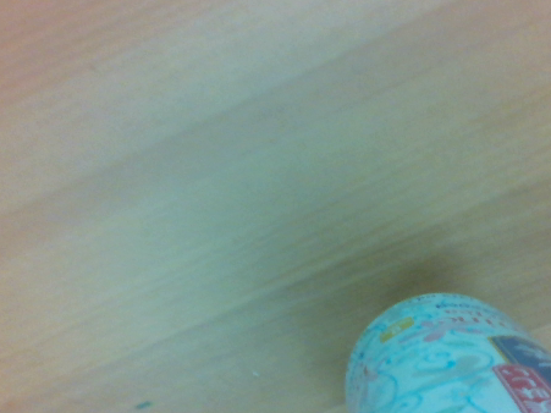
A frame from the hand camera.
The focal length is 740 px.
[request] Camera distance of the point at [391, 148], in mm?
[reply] Depth: 226 mm.
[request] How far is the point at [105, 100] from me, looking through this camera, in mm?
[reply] Looks like 231 mm.
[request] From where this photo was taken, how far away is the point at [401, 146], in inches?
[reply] Its depth is about 8.9 in.
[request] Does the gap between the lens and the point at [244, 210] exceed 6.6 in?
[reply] yes
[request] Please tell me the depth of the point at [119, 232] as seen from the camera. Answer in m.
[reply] 0.236 m from the camera.
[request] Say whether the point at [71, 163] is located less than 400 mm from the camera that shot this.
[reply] yes
